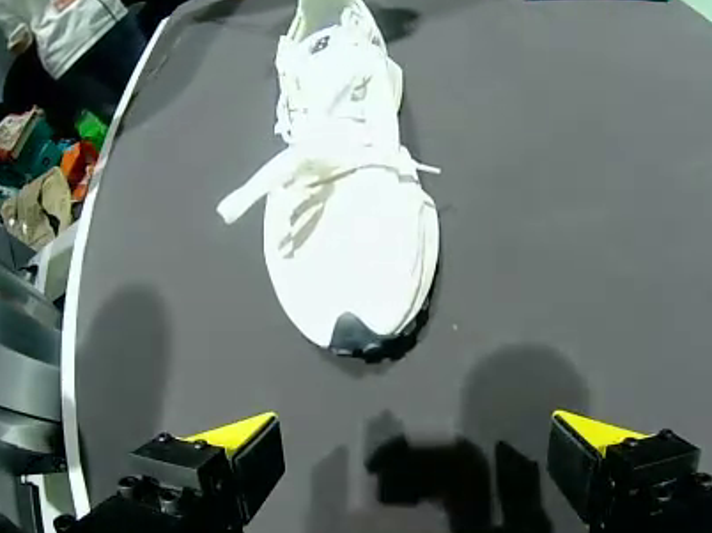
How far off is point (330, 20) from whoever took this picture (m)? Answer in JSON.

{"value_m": 0.237}

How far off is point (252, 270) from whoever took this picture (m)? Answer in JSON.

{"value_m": 0.273}

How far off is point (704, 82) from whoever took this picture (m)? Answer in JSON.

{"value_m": 0.248}

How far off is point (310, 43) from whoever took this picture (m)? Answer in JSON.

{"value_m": 0.240}

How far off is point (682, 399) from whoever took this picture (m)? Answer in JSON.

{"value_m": 0.151}

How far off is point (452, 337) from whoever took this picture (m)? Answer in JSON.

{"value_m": 0.213}

